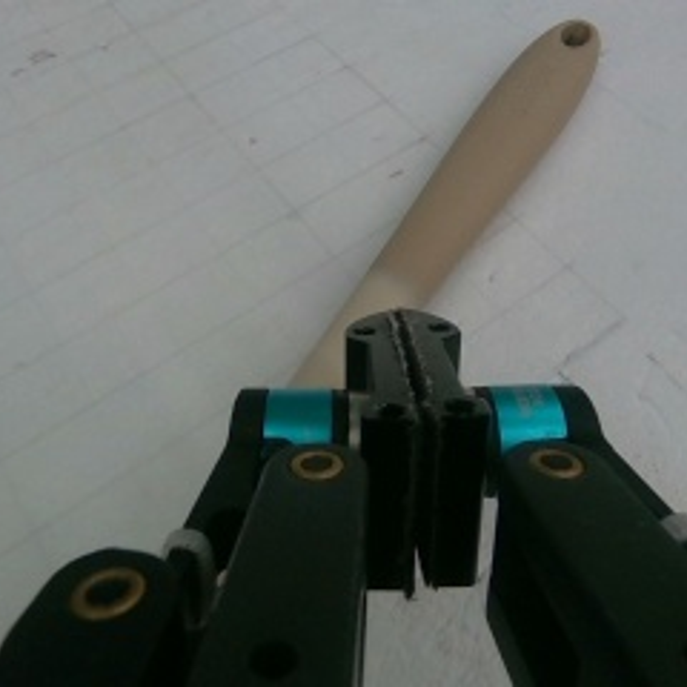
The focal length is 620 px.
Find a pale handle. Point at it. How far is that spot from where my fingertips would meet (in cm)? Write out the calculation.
Where the fingertips would meet: at (381, 378), depth ≈ 11.2 cm
Pale handle: at (510, 130), depth ≈ 17.5 cm
Forward = object depth − fingertip depth = 17.5 − 11.2 = 6.3 cm
Right of the fingertips ≈ 4.2 cm
Down from the fingertips ≈ -6.6 cm
Straight-line distance = √(forward² + right² + down²) = √(6.3² + 4.2² + (-6.6)²) = 10.0 cm
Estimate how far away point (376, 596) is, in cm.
12.7
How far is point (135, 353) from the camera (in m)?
0.155
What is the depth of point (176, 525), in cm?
13.5
